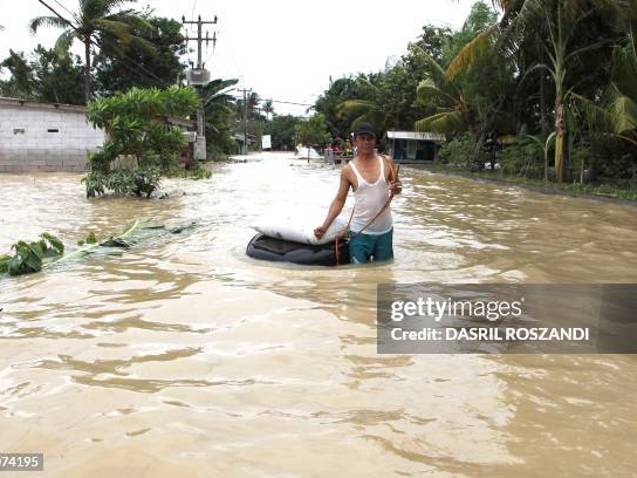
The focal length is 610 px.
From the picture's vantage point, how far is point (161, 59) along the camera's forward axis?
36.8 meters

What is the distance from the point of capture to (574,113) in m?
16.9

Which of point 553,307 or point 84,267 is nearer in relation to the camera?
point 553,307

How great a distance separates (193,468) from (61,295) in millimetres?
3268

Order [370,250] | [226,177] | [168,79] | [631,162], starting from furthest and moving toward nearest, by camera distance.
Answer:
[168,79] > [226,177] > [631,162] > [370,250]

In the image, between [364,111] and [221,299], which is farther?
[364,111]

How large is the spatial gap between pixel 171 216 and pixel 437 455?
9563 millimetres

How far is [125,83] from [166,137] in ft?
82.9

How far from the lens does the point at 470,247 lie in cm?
781

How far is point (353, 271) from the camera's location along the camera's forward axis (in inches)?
233

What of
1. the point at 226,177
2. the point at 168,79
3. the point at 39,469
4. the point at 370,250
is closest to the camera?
the point at 39,469

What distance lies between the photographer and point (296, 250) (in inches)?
246

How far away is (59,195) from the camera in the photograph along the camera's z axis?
14.9 metres

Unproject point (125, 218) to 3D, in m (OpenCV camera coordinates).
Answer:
(-3.49, -0.37, 10.97)

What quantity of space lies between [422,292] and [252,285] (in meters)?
1.52

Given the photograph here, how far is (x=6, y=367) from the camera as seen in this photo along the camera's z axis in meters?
3.47

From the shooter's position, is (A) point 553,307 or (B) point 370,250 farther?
(B) point 370,250

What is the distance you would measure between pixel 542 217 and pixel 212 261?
6968mm

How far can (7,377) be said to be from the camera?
10.9ft

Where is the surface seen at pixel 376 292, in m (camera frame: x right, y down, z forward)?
(0.50, 0.46, 5.25)

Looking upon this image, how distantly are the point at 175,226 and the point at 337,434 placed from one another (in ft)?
23.5

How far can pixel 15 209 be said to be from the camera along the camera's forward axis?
1195 centimetres

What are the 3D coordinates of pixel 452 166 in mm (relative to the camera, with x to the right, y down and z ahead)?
(6756, -3629, 30661)
